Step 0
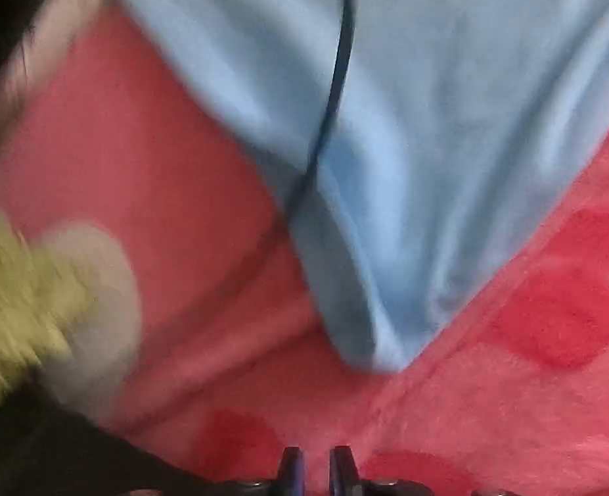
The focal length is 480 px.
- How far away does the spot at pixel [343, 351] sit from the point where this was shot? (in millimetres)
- 165 mm
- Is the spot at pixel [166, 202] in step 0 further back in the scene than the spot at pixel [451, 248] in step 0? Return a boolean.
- true
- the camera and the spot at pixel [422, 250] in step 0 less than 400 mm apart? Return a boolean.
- true
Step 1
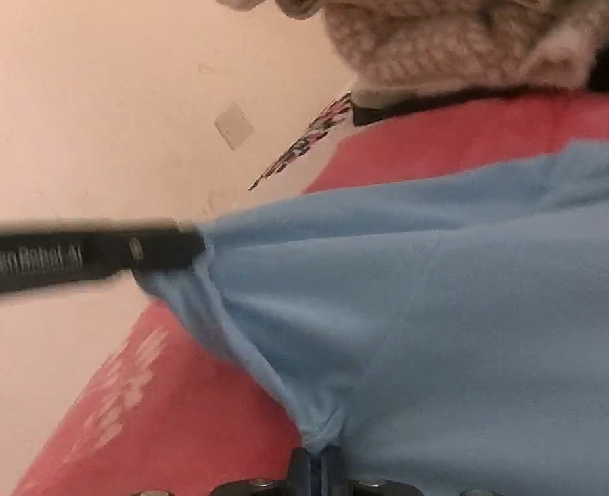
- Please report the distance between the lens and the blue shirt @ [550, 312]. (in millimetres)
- 119 mm
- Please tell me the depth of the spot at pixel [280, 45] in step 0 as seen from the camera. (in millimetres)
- 200 mm
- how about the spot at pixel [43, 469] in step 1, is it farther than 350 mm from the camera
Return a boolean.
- false
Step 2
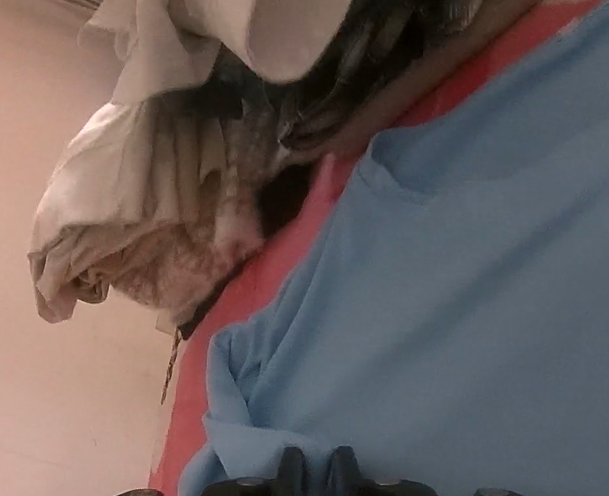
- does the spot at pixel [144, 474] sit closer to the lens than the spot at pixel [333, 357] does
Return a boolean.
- false
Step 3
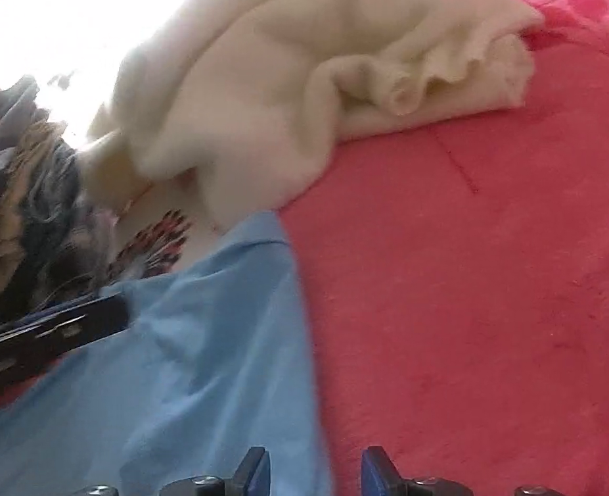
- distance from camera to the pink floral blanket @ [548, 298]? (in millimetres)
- 179 mm
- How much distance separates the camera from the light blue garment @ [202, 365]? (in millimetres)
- 252 mm
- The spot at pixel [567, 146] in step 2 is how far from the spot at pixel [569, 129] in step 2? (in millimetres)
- 9 mm
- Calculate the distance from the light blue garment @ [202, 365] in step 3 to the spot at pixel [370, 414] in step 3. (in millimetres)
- 103 mm
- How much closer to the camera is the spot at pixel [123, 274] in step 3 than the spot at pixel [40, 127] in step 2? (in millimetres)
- 902 mm
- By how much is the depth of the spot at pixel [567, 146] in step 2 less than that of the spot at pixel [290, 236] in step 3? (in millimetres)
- 159 mm
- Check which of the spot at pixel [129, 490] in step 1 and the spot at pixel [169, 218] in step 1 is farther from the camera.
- the spot at pixel [169, 218] in step 1
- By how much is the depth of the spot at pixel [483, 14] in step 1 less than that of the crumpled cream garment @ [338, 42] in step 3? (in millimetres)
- 86 mm
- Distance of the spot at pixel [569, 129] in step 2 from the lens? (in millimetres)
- 139 mm
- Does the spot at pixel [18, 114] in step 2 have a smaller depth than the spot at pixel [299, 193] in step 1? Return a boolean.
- false
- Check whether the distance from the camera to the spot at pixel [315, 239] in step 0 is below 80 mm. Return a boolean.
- false
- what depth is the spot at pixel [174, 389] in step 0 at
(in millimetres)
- 175 mm
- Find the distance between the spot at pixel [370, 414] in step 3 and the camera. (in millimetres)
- 189 mm
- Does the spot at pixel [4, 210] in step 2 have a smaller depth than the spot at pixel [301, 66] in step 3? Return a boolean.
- false
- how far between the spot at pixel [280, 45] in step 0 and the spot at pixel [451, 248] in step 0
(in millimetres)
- 112 mm
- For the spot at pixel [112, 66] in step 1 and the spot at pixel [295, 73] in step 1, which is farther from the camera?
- the spot at pixel [295, 73] in step 1
